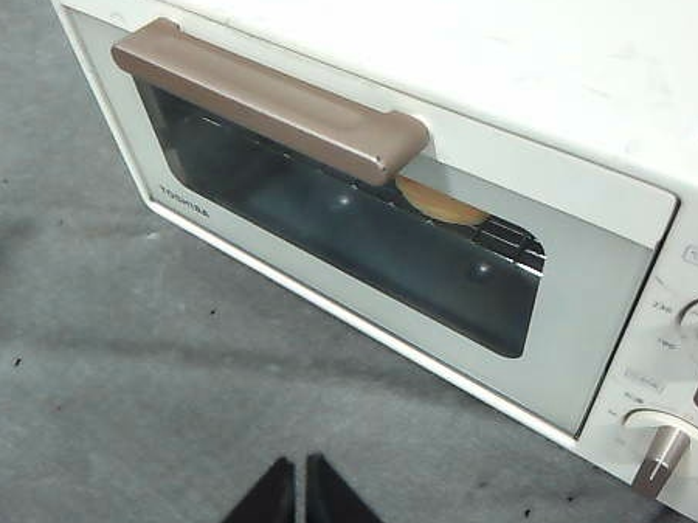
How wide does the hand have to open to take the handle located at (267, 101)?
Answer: approx. 25 mm
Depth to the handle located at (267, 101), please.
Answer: approx. 249 mm
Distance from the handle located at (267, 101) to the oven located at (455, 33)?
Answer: approx. 67 mm
